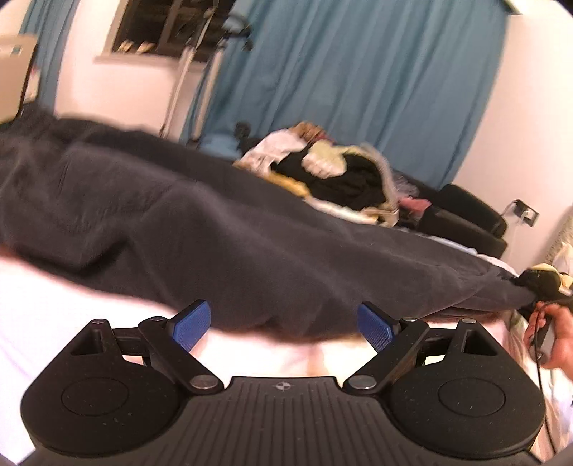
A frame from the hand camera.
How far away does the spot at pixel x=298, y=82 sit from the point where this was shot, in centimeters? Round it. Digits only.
120
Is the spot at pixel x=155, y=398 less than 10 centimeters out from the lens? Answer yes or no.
yes
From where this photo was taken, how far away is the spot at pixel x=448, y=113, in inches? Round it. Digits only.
52
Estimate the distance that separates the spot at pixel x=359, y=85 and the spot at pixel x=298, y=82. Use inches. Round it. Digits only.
13
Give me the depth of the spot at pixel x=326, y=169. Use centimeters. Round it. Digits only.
98
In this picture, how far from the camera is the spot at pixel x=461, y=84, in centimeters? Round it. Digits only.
122
